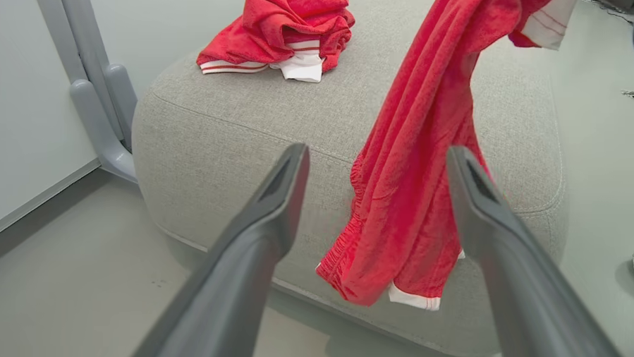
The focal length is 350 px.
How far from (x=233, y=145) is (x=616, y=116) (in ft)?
4.521

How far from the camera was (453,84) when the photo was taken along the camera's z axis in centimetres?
18.9

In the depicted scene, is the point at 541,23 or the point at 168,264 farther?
the point at 168,264

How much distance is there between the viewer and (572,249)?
26.13 inches

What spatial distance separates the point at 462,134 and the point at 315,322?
0.441 m

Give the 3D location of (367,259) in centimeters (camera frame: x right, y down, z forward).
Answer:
(4.1, 6.5, 28.1)

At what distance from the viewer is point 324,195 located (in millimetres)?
361

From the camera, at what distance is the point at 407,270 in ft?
0.957

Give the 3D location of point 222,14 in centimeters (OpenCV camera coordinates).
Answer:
(-23.5, -40.8, 85.0)

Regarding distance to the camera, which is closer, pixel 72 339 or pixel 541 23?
pixel 541 23

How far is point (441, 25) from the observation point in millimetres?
172

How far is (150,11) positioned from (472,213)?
77.8cm

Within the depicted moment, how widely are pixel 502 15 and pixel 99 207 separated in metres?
0.764

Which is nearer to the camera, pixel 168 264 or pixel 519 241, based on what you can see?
pixel 519 241

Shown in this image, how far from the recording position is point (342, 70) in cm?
42.6

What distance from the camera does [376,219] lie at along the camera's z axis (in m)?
0.252

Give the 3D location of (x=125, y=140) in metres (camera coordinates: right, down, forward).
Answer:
(-0.379, -0.079, 0.733)

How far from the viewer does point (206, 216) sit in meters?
0.459

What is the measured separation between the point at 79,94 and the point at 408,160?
621mm

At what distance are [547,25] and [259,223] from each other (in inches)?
7.85

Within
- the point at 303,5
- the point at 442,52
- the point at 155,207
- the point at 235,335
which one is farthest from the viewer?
the point at 155,207

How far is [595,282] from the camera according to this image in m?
0.606

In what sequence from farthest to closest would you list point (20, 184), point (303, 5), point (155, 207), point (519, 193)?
point (20, 184)
point (155, 207)
point (303, 5)
point (519, 193)
